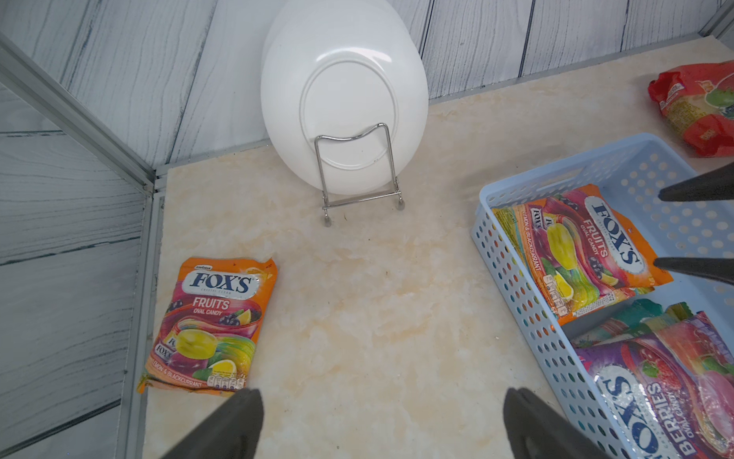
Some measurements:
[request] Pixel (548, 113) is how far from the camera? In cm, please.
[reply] 47.0 cm
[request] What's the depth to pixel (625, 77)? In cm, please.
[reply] 50.2 cm
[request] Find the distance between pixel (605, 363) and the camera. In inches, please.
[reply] 9.4 in
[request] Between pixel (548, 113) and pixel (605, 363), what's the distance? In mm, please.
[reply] 398 mm
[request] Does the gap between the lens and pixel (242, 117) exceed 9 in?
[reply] yep
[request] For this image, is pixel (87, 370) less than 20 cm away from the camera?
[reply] nope
